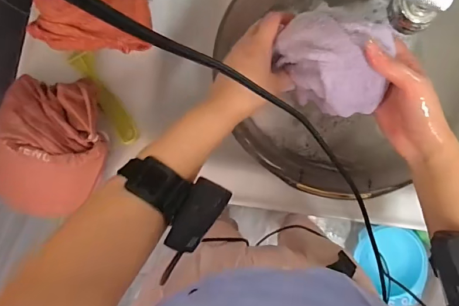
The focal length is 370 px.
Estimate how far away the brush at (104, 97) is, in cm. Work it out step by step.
Edges: (77, 52), (135, 141)
True size across the view: about 15.0 cm
Size in pixels = sqrt((135 - 77)^2 + (141 - 52)^2) = 106 px
Depth = focal length * true size / size in pixels = 370 * 15.0 / 106 = 52.4 cm
